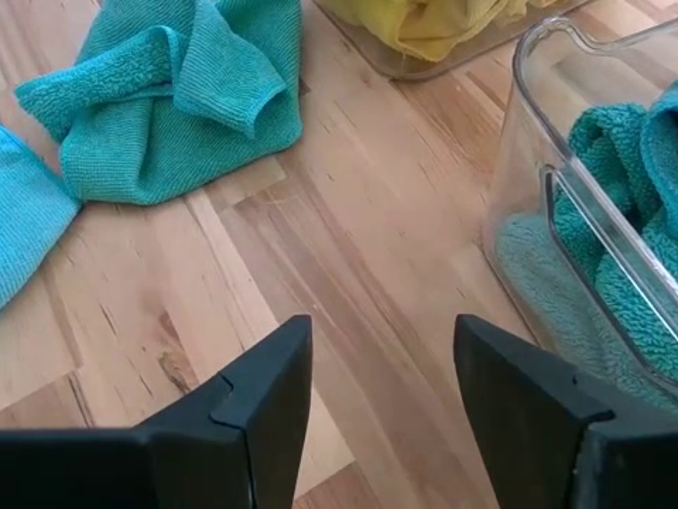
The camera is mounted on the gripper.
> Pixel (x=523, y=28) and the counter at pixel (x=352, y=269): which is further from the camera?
Pixel (x=523, y=28) is deeper.
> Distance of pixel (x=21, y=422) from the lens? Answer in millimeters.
Pixel (x=21, y=422) sits about 205 mm away.
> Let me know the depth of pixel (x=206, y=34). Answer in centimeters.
Approximately 24.5 cm.
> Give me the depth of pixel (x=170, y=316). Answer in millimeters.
Approximately 225 mm.
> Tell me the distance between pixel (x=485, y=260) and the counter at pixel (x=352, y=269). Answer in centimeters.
Somewhere around 6.7 cm.
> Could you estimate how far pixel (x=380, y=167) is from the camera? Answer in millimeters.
Approximately 260 mm.
